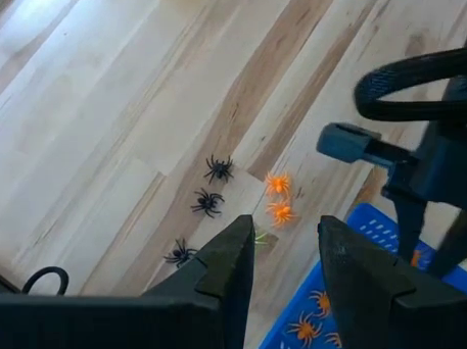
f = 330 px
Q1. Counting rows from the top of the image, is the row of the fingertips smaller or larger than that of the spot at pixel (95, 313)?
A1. Smaller.

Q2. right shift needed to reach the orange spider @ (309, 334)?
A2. Yes.

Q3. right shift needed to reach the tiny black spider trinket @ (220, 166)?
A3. No.

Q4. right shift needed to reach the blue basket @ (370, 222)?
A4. Yes.

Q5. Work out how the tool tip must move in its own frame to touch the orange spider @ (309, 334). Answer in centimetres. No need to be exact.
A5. Right 3 centimetres, down 19 centimetres, forward 14 centimetres.

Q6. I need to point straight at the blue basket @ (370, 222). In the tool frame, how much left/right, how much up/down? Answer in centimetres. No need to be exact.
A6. Right 8 centimetres, down 8 centimetres.

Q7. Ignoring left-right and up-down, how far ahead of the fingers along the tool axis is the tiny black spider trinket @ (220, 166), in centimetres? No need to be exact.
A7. Approx. 23 centimetres.

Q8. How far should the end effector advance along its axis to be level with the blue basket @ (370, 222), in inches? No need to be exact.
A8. Approx. 6 inches.

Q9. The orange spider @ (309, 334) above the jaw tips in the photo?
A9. No.

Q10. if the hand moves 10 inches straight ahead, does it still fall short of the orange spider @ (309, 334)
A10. No.

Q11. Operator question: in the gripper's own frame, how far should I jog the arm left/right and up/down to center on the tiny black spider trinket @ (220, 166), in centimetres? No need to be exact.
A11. Left 5 centimetres, down 6 centimetres.

